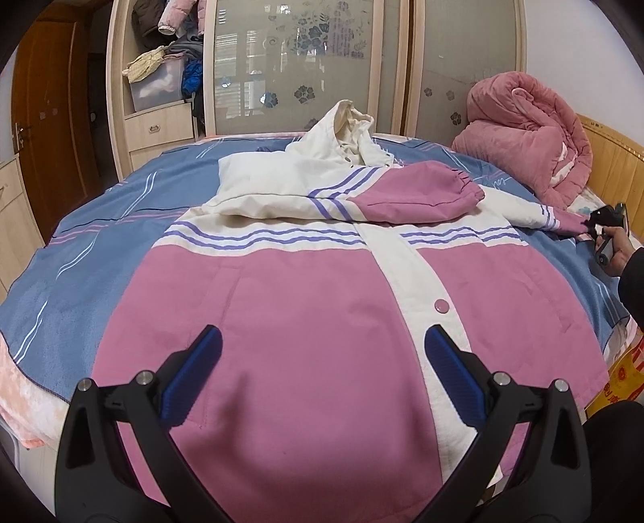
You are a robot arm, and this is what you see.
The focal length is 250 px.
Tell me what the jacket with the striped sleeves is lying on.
It is lying on a bed with a blue cover.

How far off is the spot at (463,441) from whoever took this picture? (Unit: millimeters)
114mm

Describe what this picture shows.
A pink and white jacket with blue stripes is spread on a bed in a bedroom, with a wardrobe behind it, a rolled-up pink quilt at the back right, black gripper jaws in front and a hand holding a black device at the right.

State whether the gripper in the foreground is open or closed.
The gripper is open, with its two jaws apart.

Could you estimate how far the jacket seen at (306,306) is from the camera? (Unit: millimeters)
183mm

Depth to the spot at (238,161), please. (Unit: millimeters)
355mm

